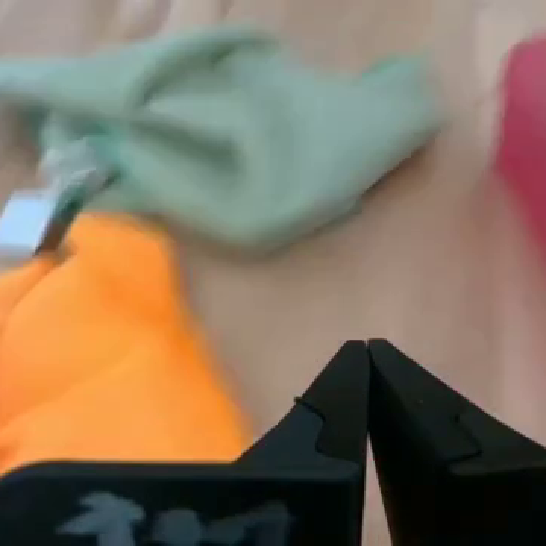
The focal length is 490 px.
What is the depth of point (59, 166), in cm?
27.1
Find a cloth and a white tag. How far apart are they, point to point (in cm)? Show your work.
Cloth: pixel (244, 141), depth ≈ 25.7 cm
White tag: pixel (15, 240), depth ≈ 27.8 cm
Difference in the image plane ≈ 14.3 cm
Depth difference = 27.8 - 25.7 = 2.1 cm
Total distance = √(difference in the image plane² + depth difference²) = √(14.3² + 2.1²) = 14.5 cm
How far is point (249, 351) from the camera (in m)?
0.241
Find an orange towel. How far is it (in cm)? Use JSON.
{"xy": [43, 364], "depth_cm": 20.4}
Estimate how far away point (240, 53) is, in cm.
30.3
